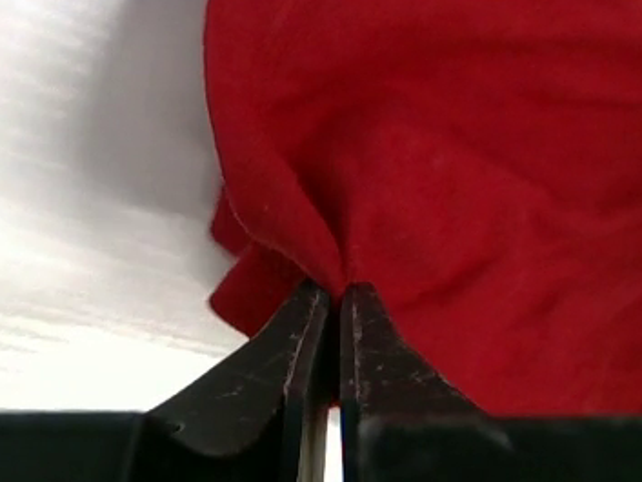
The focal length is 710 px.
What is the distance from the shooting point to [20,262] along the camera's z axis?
17.2 centimetres

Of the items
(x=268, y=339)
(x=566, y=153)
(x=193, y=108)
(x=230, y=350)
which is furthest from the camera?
(x=566, y=153)

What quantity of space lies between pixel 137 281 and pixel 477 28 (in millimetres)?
118

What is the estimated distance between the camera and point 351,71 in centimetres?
19.2

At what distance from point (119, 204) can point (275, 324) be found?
0.267 feet

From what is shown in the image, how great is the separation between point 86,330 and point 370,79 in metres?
0.100

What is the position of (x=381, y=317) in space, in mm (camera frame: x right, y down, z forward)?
(10, 13, 118)

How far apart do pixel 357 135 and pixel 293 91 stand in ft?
0.072

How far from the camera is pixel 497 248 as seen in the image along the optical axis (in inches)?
9.10

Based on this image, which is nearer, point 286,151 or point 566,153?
point 286,151

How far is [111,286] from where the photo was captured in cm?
18.4

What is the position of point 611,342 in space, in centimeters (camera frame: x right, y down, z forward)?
(11.8, 4.1, 28.3)

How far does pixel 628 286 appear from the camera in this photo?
27.5cm

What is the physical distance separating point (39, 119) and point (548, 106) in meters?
0.158

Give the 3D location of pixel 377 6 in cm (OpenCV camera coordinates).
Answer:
(1.5, -6.2, 18.4)

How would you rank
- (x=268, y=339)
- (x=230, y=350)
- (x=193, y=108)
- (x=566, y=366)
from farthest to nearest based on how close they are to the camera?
(x=566, y=366)
(x=230, y=350)
(x=193, y=108)
(x=268, y=339)

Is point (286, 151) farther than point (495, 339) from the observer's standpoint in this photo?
No

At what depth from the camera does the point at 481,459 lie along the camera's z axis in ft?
0.105

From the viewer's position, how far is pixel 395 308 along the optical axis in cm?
21.6

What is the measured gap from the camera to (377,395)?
0.085 meters

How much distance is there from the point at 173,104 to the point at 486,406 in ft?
0.500

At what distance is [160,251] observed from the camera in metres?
0.188

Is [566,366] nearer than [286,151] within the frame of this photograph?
No
